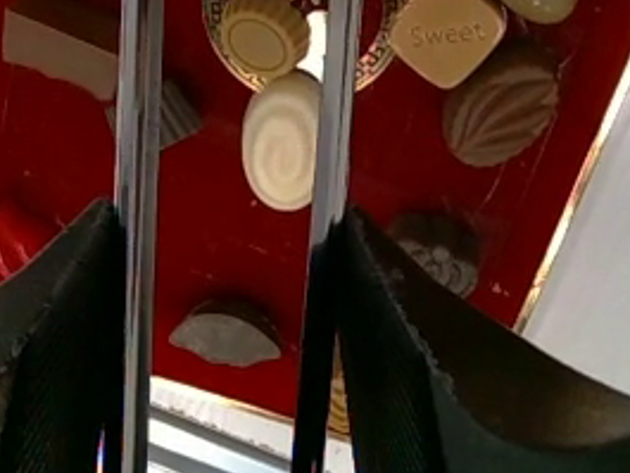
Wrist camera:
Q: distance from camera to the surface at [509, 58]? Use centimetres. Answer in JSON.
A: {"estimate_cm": 23.5}
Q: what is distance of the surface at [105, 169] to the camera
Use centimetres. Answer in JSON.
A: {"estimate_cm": 27.1}
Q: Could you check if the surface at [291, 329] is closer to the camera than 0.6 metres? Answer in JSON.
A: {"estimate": true}
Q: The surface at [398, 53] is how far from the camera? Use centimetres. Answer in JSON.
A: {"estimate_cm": 23.7}
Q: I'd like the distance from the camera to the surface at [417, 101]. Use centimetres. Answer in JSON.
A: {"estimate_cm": 25.2}
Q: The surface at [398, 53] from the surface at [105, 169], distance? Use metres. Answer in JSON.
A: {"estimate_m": 0.094}
